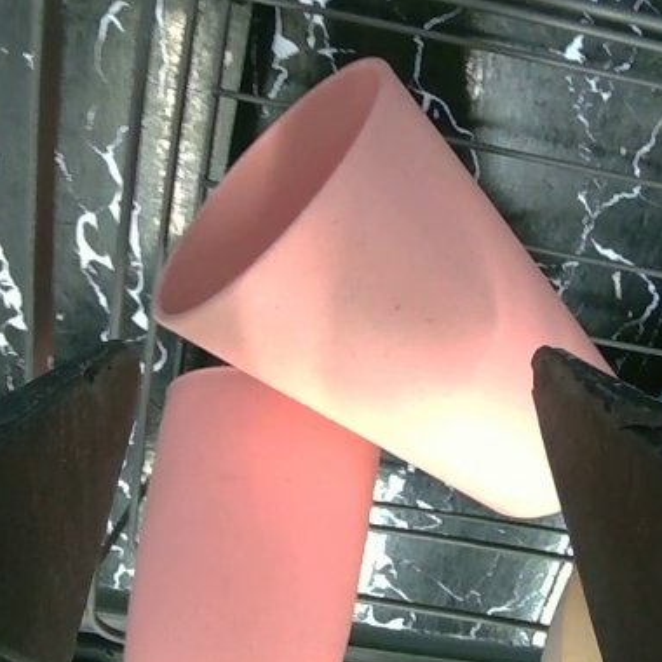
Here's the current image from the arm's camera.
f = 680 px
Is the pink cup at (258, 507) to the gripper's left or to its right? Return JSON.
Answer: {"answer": "left"}
